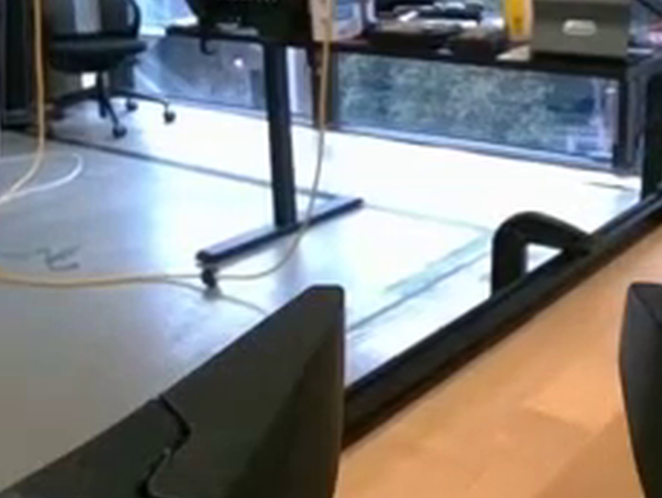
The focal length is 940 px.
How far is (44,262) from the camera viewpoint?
2967 mm

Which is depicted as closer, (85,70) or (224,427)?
(224,427)

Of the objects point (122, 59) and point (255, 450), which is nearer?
point (255, 450)

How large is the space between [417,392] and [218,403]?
453 millimetres

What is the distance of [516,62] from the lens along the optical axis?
1.959 metres

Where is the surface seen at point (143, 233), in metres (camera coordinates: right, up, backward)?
(-0.613, 0.058, -3.150)

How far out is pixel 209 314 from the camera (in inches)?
100.97

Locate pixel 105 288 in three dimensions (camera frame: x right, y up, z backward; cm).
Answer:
(-64.0, -10.6, -276.0)

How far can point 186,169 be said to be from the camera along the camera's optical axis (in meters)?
3.805

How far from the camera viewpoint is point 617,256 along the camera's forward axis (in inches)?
27.11

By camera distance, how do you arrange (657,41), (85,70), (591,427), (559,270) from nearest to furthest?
(591,427) < (559,270) < (657,41) < (85,70)

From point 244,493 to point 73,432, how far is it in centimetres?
210.1

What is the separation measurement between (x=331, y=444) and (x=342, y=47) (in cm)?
229.8

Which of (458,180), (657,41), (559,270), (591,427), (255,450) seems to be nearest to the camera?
(255,450)

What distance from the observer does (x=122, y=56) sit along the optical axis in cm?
418.7

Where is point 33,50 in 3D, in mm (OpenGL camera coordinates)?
(-1307, 878, -4172)

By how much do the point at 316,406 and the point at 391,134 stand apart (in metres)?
3.760

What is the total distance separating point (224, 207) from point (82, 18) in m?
1.428

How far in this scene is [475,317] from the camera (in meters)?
0.579

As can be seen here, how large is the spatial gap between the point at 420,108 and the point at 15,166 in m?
1.680

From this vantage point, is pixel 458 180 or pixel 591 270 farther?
pixel 458 180

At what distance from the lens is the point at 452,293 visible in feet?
8.506

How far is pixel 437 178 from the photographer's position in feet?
11.619
